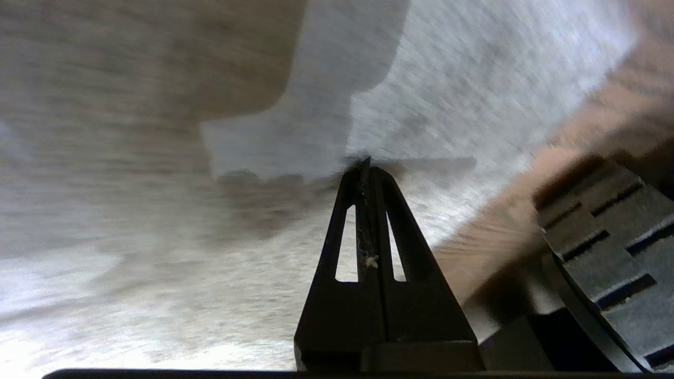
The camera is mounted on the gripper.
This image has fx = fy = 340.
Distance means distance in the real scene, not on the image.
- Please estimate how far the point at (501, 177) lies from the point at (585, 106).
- 5.2 centimetres
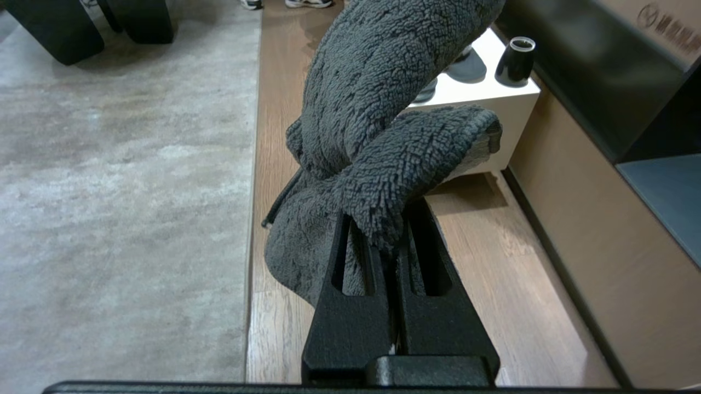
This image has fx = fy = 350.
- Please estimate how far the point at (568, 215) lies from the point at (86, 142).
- 173.8 centimetres
